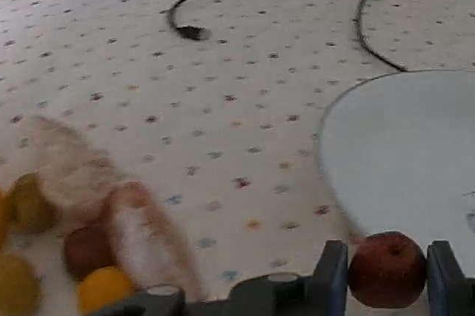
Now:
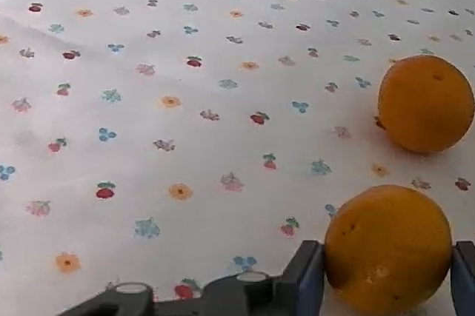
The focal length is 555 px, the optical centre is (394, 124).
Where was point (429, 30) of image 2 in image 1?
[13, 82]
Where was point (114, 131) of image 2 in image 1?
out of view
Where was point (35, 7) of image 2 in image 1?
out of view
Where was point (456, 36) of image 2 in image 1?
[37, 79]
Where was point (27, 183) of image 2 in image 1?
out of view
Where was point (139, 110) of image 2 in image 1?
out of view
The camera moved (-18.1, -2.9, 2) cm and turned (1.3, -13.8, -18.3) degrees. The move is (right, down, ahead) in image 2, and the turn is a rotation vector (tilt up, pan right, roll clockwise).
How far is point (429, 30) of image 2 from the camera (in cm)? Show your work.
Same point in image 1: (13, 82)
Lens distortion: too large to triangulate
Depth ≈ 34.7 cm
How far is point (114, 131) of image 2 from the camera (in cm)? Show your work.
Same point in image 1: out of view, so can't triangulate
Depth ≈ 18.8 cm
